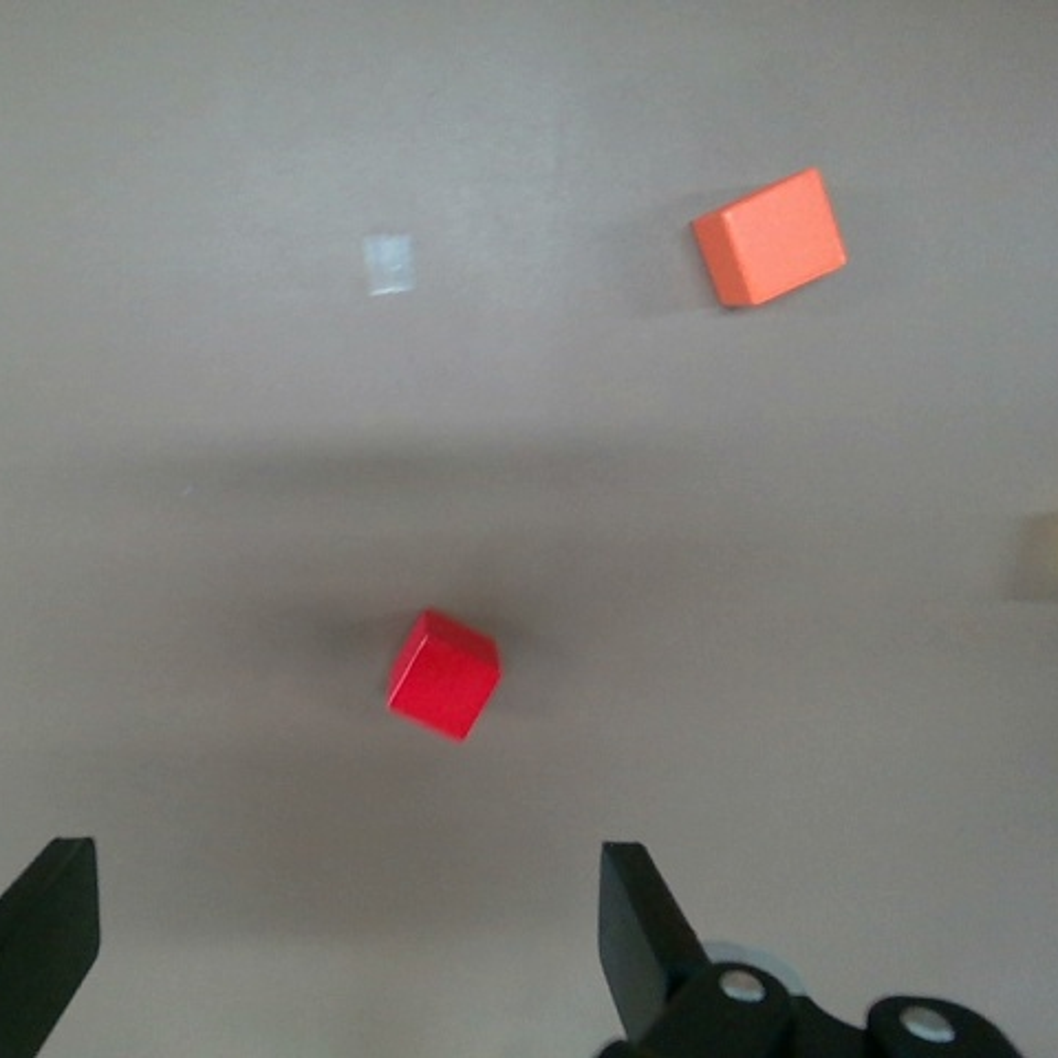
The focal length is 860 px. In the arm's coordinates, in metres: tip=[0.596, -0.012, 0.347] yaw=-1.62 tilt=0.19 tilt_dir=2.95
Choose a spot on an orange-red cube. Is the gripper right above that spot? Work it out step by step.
Orange-red cube: pixel (768, 236)
Spot straight below the gripper: (403, 482)
Offset right in the picture ≈ 0.183 m
Offset up in the picture ≈ 0.129 m
Picture right, in the arm's axes = (cos(yaw), sin(yaw)) = (cos(-1.62), sin(-1.62)) = (-0.049, -0.999)
Picture up, in the arm's axes = (-sin(yaw), cos(yaw)) = (0.999, -0.049)
Move = offset right × picture right + offset up × picture up = 0.183 × (-0.049, -0.999) + 0.129 × (0.999, -0.049) = (0.120, -0.189) m
Target = tip + move = (0.596, -0.012) + (0.120, -0.189) = (0.716, -0.201) m
Length of the move = √(0.120² + (-0.189)²) = 0.224 m
Lined up (within 0.02 m)? 0.224 ≥ 0.02, so no
